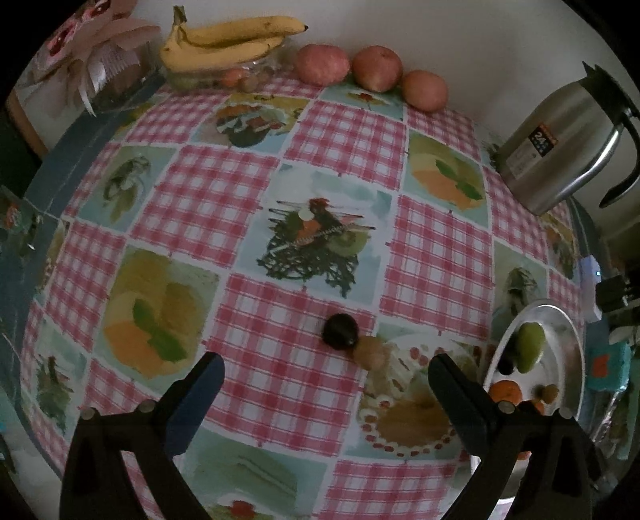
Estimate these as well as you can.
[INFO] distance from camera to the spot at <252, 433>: 0.156 metres
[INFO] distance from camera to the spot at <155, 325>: 0.169 metres
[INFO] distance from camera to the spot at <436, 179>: 0.240 metres
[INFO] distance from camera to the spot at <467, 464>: 0.163 metres
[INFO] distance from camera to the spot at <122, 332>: 0.161 metres
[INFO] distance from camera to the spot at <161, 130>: 0.221 metres
